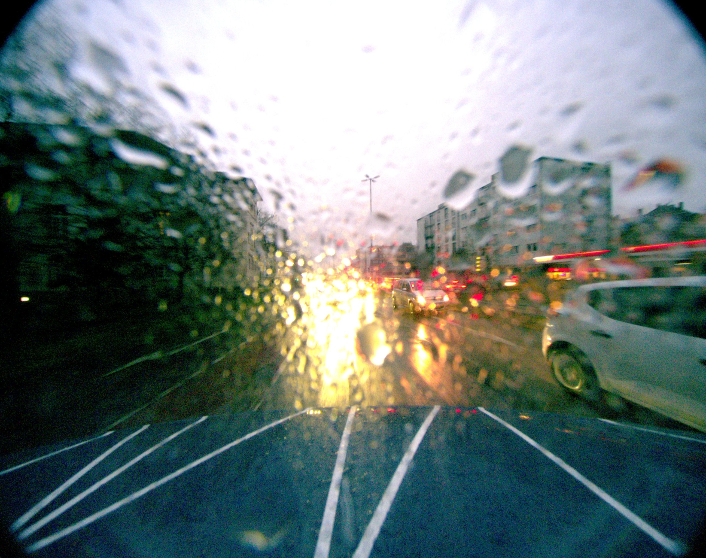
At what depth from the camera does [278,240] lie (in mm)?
32562

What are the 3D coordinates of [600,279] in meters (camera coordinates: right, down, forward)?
(36.45, -0.26, 36.77)

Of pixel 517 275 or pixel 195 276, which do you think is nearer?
pixel 195 276

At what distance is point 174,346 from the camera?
7091mm

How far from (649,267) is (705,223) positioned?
154 feet

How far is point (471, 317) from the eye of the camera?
10.00 meters

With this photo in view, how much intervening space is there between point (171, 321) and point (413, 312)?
418 inches

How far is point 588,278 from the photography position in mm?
36845

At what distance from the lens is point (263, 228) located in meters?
34.2

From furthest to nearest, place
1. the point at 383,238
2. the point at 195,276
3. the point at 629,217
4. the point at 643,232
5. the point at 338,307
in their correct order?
the point at 629,217, the point at 643,232, the point at 383,238, the point at 195,276, the point at 338,307

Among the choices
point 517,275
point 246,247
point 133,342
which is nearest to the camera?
point 133,342

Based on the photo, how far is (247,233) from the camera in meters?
27.3

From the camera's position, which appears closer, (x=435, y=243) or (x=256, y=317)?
(x=256, y=317)

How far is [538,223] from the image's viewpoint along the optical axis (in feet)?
116

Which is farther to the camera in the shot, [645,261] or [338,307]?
[645,261]

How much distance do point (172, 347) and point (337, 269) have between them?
840 centimetres

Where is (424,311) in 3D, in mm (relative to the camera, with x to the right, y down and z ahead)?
(3150, 1341, 11129)

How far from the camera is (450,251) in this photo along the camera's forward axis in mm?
55300

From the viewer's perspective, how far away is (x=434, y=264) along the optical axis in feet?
203

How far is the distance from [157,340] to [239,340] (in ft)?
8.01

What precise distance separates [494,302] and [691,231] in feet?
226

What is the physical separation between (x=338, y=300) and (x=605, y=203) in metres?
46.9

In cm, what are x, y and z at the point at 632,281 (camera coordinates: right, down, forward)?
(4151, -9, 3705)
